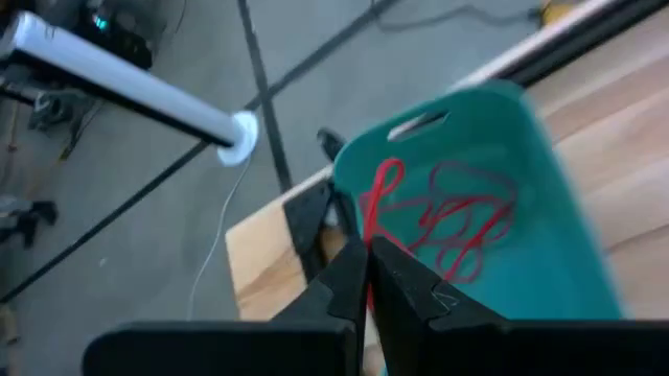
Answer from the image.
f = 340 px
Checking: how far is point (474, 284) from my camera right now?
(A) 0.44 m
(B) 0.27 m
Answer: (B) 0.27 m
Checking: how far is point (184, 66) from my camera right now?
(A) 2.26 m
(B) 0.98 m
(C) 1.49 m
Answer: (A) 2.26 m
Checking: how far is point (345, 57) from my camera right now?
(A) 0.88 m
(B) 1.51 m
Answer: (B) 1.51 m
Checking: how far is point (615, 273) from my camera right now?
(A) 0.06 m
(B) 0.14 m
(C) 0.22 m
(D) 0.09 m
Answer: (C) 0.22 m
Checking: how far is point (35, 274) from my camera right now?
(A) 0.85 m
(B) 2.79 m
(C) 1.54 m
(D) 0.47 m
Answer: (B) 2.79 m
Checking: how far is point (459, 72) from my camera right now?
(A) 0.39 m
(B) 0.22 m
(C) 0.68 m
(D) 1.21 m
Answer: (D) 1.21 m
How far from the camera would you say point (452, 239) is?
(A) 0.43 m
(B) 0.28 m
Answer: (B) 0.28 m
